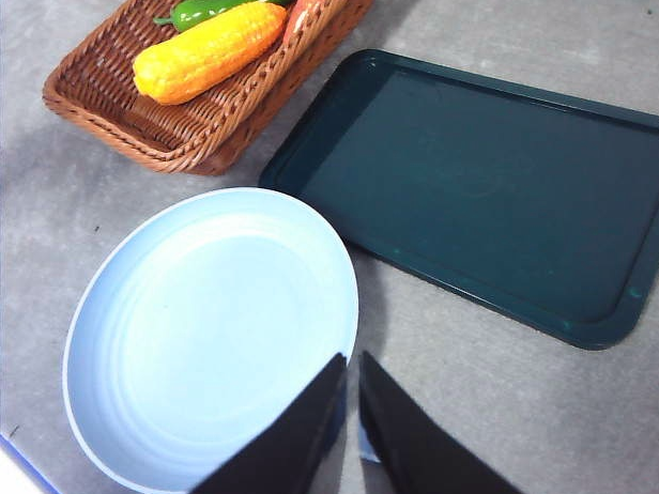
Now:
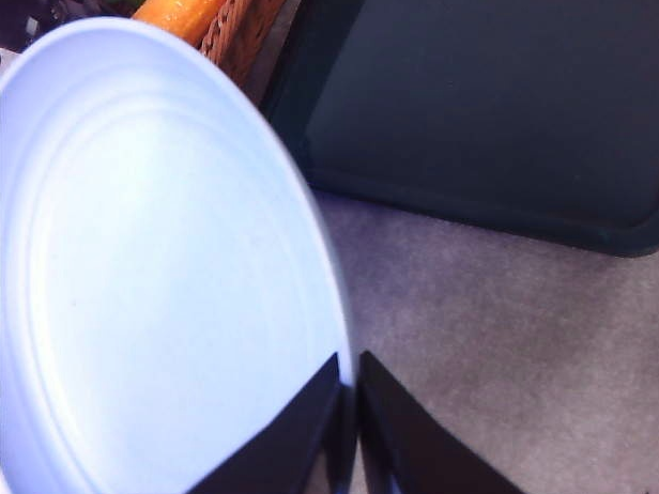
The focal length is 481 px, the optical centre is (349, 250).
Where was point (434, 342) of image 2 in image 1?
hidden
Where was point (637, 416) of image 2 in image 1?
[571, 489]
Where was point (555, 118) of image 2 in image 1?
[539, 219]
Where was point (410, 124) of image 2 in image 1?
[414, 195]
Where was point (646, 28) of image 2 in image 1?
[624, 164]
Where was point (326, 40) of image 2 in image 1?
[353, 105]
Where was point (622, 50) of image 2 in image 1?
[601, 177]
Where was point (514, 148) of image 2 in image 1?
[501, 235]
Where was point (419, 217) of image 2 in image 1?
[409, 277]
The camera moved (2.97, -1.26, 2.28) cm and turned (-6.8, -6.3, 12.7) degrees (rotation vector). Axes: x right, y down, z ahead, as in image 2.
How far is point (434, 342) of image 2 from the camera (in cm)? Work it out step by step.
Same point in image 1: hidden, so can't triangulate
Depth ≈ 25.7 cm
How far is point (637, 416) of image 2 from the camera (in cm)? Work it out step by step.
Same point in image 1: (571, 489)
Lens distortion: small
With the camera's turn undone = (571, 489) rotated by (6.8, 6.3, -12.7) degrees = (669, 374)
Parallax in y = 374 - 416 = -42 px
Pixels from centre = 374 - 250 = 124 px
Depth = (focal length * move down - pixels from centre * move ahead) / parallax = (481 * (-1.26) - 124 * 2.28) / (-42) = (-606.06 - 282.72) / (-42) = -888.78 / (-42) = 21.2 cm
